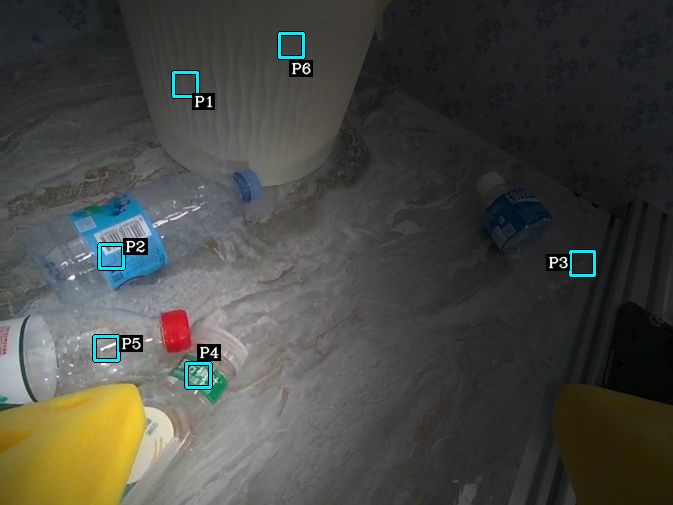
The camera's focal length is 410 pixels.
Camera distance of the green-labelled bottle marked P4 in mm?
Approximately 288mm.
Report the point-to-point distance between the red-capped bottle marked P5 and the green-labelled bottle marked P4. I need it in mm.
Approximately 100mm.
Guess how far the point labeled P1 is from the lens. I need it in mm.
Approximately 352mm.
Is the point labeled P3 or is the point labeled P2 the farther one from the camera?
The point labeled P3.
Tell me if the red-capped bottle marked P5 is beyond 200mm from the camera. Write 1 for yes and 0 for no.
1
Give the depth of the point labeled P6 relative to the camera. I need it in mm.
Approximately 317mm.
